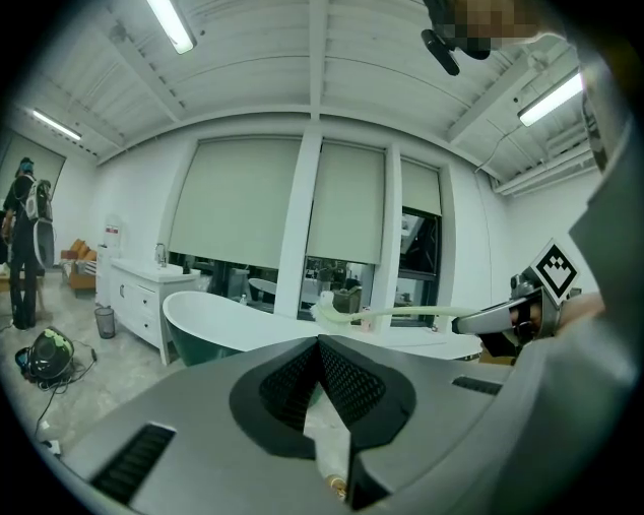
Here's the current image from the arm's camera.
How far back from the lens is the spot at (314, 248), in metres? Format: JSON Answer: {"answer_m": 1.508}
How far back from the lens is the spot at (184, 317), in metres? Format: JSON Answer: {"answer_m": 0.825}
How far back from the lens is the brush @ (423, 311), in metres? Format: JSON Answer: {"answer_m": 0.213}
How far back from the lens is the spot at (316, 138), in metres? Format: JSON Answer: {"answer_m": 1.446}
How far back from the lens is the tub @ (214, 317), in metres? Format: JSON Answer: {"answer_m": 1.087}
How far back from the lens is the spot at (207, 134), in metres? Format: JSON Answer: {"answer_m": 1.444}
